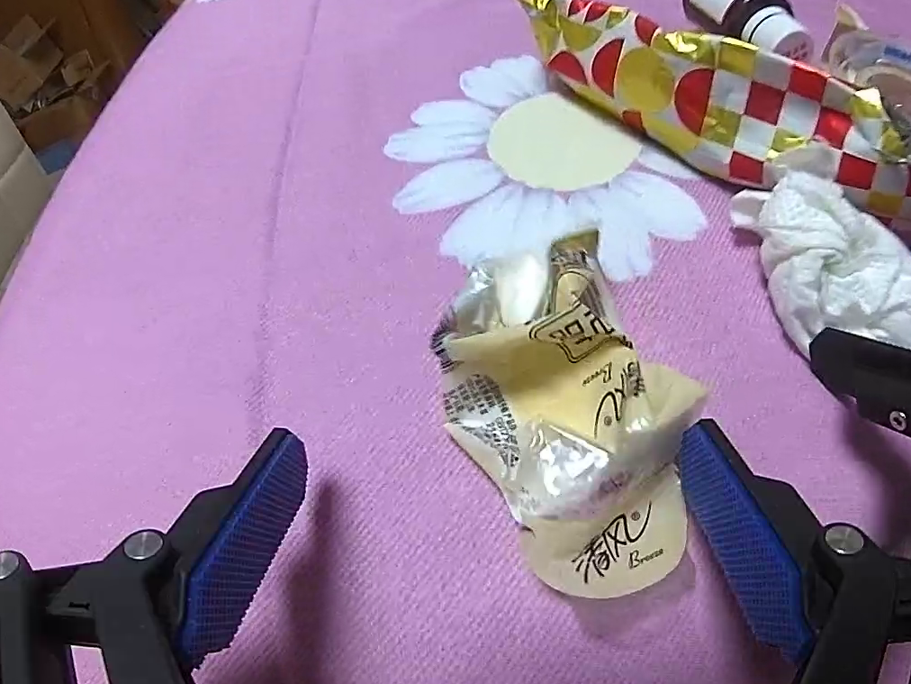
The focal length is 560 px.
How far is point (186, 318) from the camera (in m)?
0.166
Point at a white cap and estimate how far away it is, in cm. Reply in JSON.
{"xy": [775, 31], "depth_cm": 21.0}
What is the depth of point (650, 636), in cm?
10.0
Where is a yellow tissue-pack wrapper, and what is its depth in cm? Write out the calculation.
Location: (550, 398)
Endpoints: (484, 472), (661, 366)
Size in pixels = sqrt((661 - 484)^2 + (472 - 366)^2) = 206 px
True size ≈ 4.7 cm
Distance from the camera = focal length * true size / size in pixels = 560 * 4.7 / 206 = 12.8 cm
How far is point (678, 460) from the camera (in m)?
0.113
